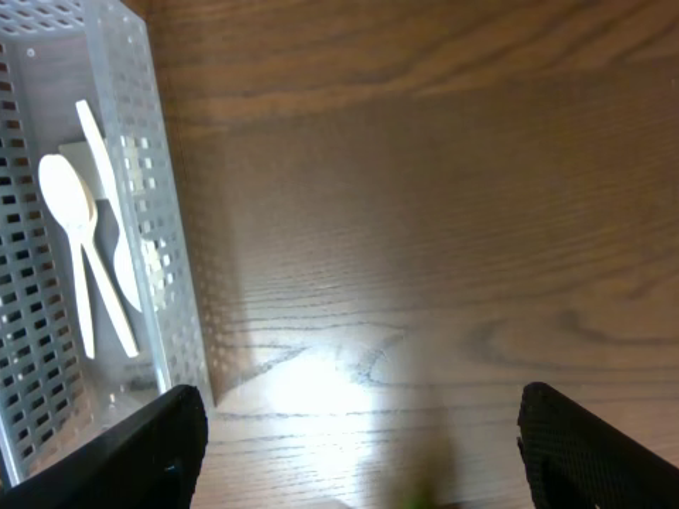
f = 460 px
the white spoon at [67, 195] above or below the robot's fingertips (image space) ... above
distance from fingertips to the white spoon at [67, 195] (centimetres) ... 33
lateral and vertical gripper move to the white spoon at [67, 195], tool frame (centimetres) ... left 21, then down 3
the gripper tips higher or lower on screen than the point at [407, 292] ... lower
